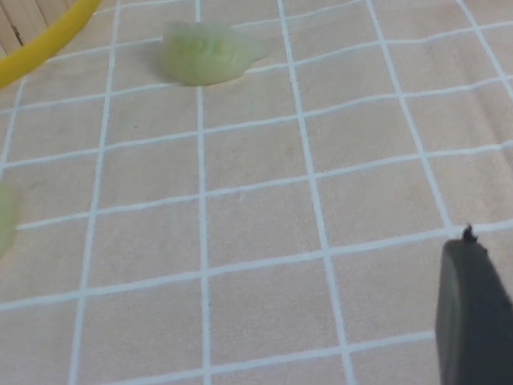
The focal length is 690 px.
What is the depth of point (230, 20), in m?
0.39
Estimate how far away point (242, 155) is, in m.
0.31
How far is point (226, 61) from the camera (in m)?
0.34
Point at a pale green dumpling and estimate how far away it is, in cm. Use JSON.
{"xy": [210, 52], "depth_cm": 34.0}
